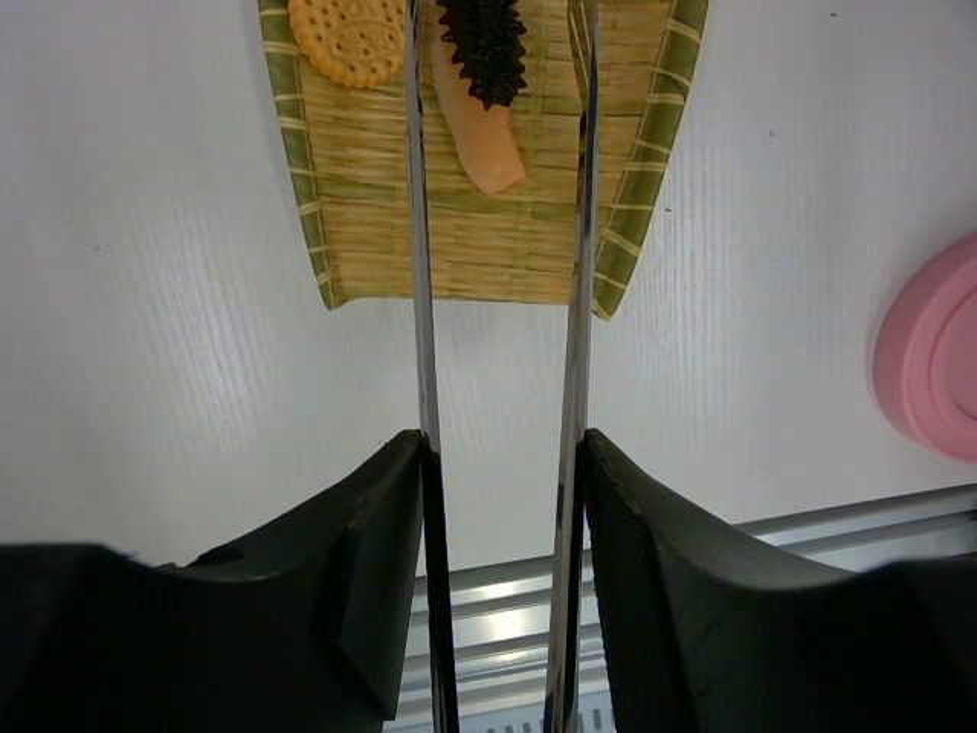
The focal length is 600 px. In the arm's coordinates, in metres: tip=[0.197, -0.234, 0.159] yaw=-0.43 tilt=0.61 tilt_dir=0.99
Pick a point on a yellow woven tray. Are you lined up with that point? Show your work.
Yellow woven tray: at (458, 245)
Spot straight below the gripper: (471, 327)
Gap right in the image ≈ -0.006 m
Gap up in the image ≈ 0.041 m
Image right, in the arm's axes = (cos(yaw), sin(yaw)) = (cos(-0.43), sin(-0.43)) = (0.909, -0.417)
Image up, in the arm's axes = (-sin(yaw), cos(yaw)) = (0.417, 0.909)
Move = gap right × image right + gap up × image up = -0.006 × (0.909, -0.417) + 0.041 × (0.417, 0.909) = (0.012, 0.040) m
Goal = tip + move = (0.197, -0.234) + (0.012, 0.040) = (0.209, -0.194) m
Distance to move = √(0.012² + 0.040²) = 0.042 m
Lined up (within 0.02 m)? 0.042 ≥ 0.02, so no
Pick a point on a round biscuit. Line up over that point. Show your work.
Round biscuit: at (348, 38)
Spot straight below the gripper: (471, 327)
Gap right in the image ≈ -0.046 m
Gap up in the image ≈ 0.119 m
Image right, in the arm's axes = (cos(yaw), sin(yaw)) = (cos(-0.43), sin(-0.43)) = (0.909, -0.417)
Image up, in the arm's axes = (-sin(yaw), cos(yaw)) = (0.417, 0.909)
Move = gap right × image right + gap up × image up = -0.046 × (0.909, -0.417) + 0.119 × (0.417, 0.909) = (0.008, 0.127) m
Goal = tip + move = (0.197, -0.234) + (0.008, 0.127) = (0.205, -0.107) m
Distance to move = √(0.008² + 0.127²) = 0.127 m
Lined up already (within 0.02 m)? 0.127 ≥ 0.02, so no
